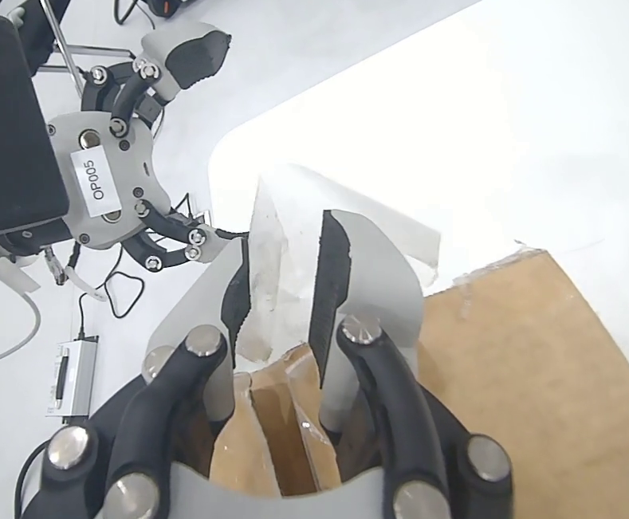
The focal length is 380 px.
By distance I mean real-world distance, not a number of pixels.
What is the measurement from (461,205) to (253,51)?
1.37 meters

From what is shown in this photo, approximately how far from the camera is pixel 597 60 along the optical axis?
32.5cm

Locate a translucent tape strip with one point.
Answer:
(270, 213)

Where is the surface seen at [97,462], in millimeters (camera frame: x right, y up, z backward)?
(-39, -37, -66)

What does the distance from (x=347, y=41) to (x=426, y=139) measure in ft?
3.53

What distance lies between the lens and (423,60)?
1.291ft

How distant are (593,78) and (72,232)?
0.41m

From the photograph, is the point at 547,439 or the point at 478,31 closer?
the point at 547,439

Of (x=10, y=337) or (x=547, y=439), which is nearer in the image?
(x=547, y=439)

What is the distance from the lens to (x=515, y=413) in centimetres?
13.6

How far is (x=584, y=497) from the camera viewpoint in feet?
0.40

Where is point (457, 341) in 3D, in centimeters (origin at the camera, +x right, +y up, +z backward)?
(5.3, -3.2, -14.9)

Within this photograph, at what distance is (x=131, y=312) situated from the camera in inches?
49.36

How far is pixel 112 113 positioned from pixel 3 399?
1.73m

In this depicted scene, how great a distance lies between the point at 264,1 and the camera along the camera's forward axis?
58.51 inches

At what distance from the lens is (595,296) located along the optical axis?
27.9 cm

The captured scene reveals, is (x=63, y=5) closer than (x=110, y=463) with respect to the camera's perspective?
No

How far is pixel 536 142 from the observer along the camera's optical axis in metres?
0.33
